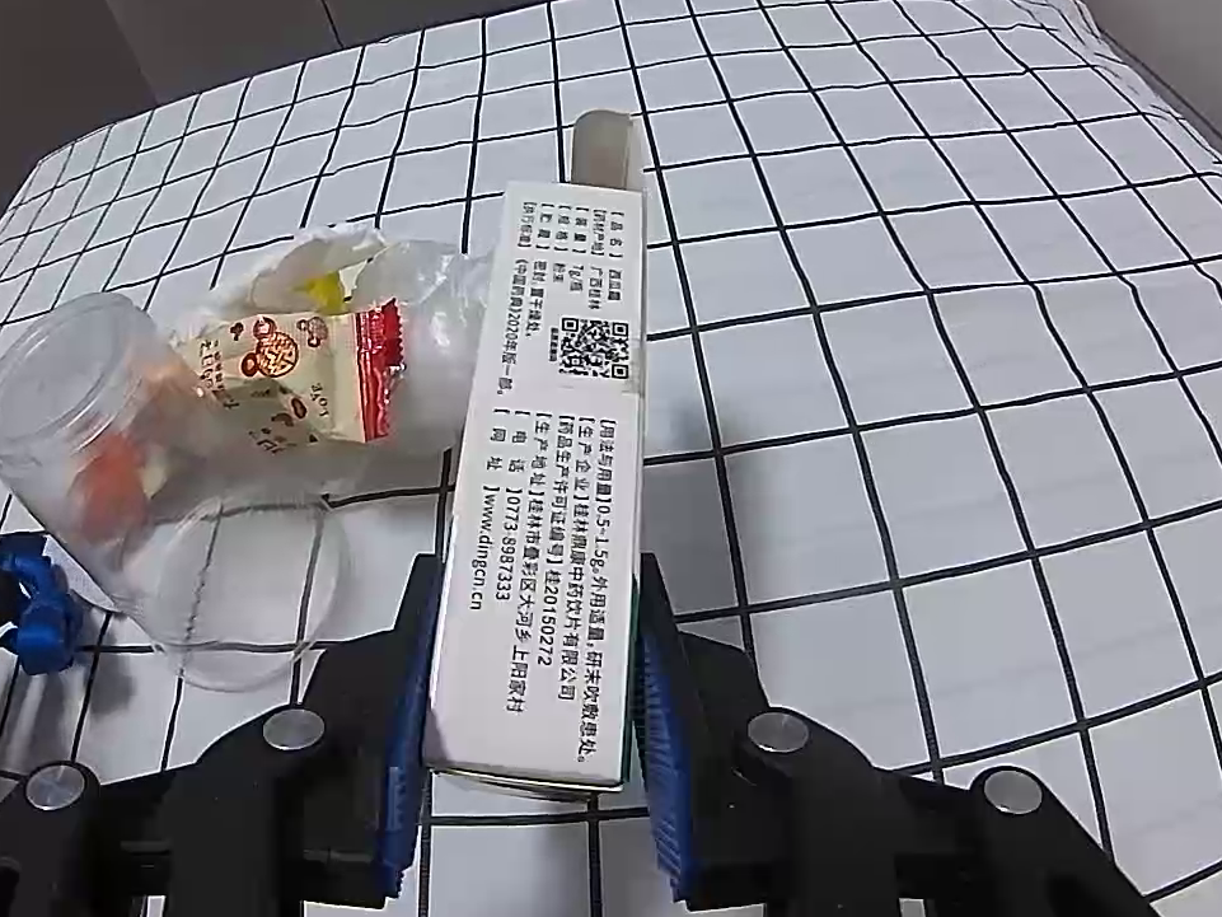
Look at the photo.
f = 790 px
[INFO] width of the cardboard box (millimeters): 25
